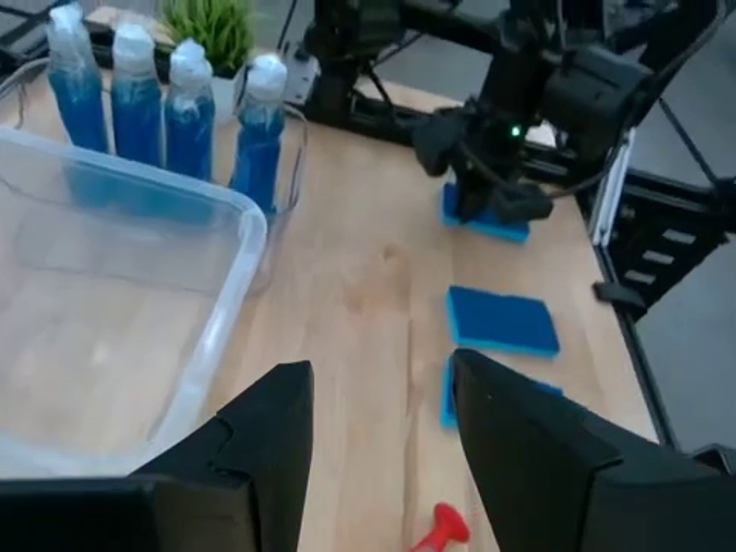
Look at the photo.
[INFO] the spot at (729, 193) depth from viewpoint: 744 millimetres.
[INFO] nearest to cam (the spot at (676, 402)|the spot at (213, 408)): The spot at (213, 408).
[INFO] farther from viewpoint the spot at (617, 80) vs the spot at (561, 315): The spot at (561, 315).
